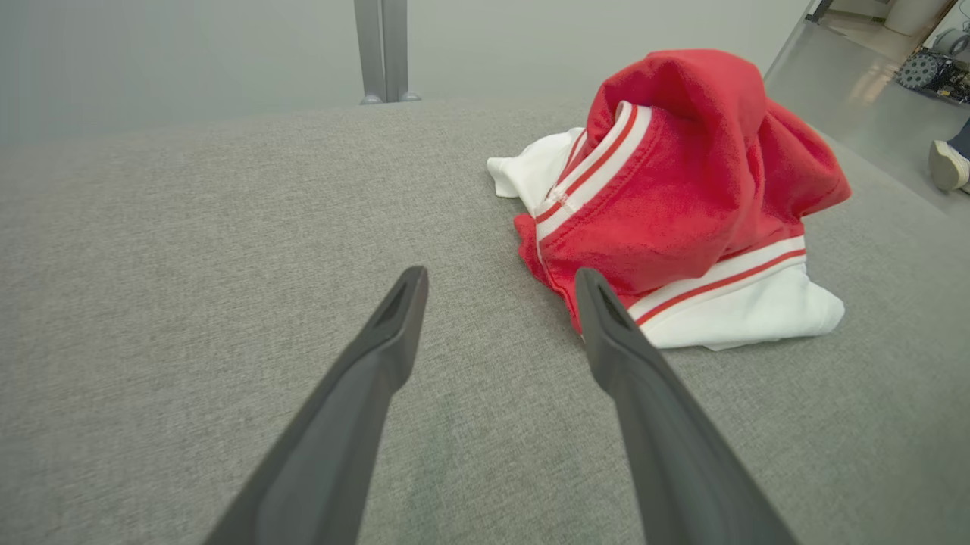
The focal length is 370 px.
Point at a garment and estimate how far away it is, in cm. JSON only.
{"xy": [668, 194], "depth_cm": 16.6}
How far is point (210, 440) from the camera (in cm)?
13.9
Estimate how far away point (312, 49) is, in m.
0.528
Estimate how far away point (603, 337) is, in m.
0.081
